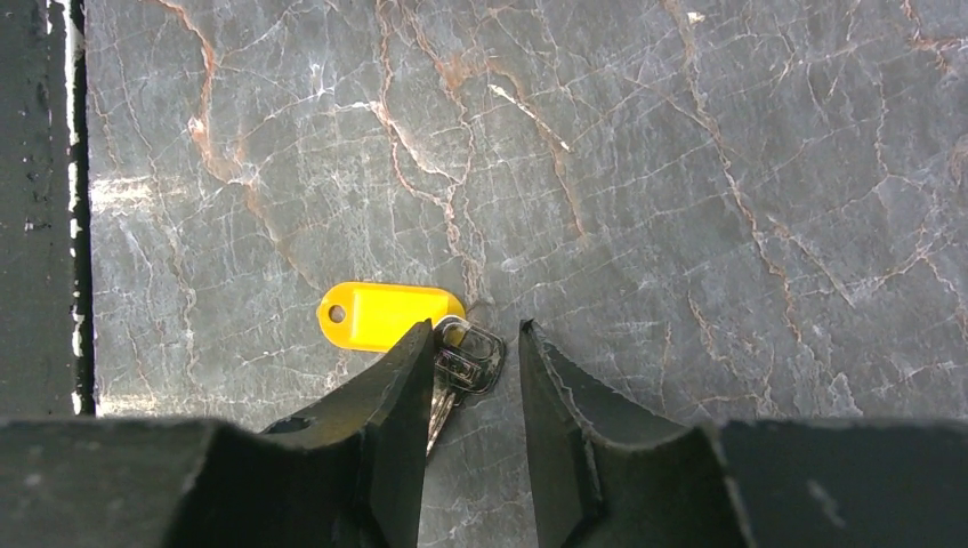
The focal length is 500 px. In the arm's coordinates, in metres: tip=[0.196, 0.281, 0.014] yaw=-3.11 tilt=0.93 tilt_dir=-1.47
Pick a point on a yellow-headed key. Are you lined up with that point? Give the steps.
Yellow-headed key: pixel (388, 314)
Going straight down, the gripper lands at: (477, 330)
Offset right in the image ≈ -0.029 m
Offset up in the image ≈ 0.005 m
Image right, in the arm's axes = (cos(yaw), sin(yaw)) = (cos(-3.11), sin(-3.11)) = (-1.000, -0.032)
Image up, in the arm's axes = (-sin(yaw), cos(yaw)) = (0.032, -1.000)
Move = offset right × image right + offset up × image up = -0.029 × (-1.000, -0.032) + 0.005 × (0.032, -1.000) = (0.029, -0.004) m
Target = tip + move = (0.196, 0.281) + (0.029, -0.004) = (0.225, 0.277) m
Length of the move = √(0.029² + (-0.004)²) = 0.029 m
Lined up (within 0.02 m)? 0.029 ≥ 0.02, so no
